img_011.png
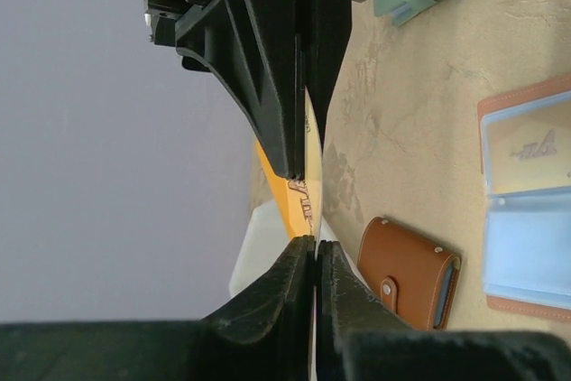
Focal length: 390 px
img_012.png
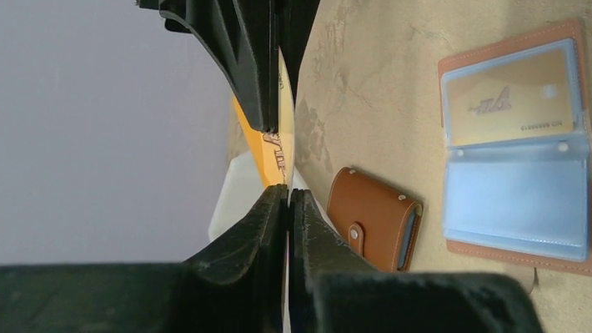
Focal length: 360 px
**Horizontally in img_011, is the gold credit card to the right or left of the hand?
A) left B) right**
B

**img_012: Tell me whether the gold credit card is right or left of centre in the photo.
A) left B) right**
B

